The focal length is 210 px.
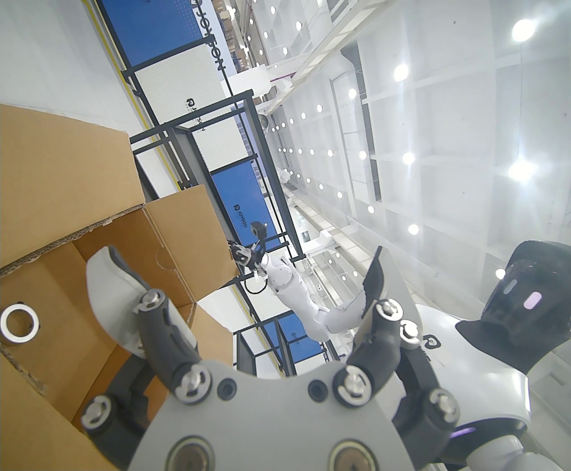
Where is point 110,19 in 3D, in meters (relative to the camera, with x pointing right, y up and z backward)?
(-1.831, 2.479, -2.112)

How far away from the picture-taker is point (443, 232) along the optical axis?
14.425ft

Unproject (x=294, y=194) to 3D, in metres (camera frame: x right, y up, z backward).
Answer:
(0.851, 1.761, -8.365)

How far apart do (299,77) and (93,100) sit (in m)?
5.854

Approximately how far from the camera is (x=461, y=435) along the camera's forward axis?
11.96 inches

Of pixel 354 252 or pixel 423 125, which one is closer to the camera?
pixel 423 125

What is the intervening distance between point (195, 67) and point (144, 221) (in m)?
2.899

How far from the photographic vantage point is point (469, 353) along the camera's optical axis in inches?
14.69

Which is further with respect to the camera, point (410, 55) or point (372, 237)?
point (372, 237)

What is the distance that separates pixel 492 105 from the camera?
116.37 inches

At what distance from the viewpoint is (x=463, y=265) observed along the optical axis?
173.11 inches

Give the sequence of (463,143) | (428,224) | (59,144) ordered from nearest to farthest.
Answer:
1. (59,144)
2. (463,143)
3. (428,224)

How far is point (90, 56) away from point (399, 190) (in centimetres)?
584.7

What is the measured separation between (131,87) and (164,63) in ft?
1.597

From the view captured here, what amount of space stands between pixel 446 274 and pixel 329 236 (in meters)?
3.319

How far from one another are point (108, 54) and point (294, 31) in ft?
17.703

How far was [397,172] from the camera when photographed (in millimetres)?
4982

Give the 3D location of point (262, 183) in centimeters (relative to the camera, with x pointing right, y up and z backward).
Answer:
(-15.5, 79.0, -305.3)

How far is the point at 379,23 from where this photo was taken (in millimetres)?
3849

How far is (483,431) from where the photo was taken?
295mm

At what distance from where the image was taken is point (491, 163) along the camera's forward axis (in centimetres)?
329.6

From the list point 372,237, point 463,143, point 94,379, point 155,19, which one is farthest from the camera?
point 372,237

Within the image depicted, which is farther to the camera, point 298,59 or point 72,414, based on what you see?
point 298,59
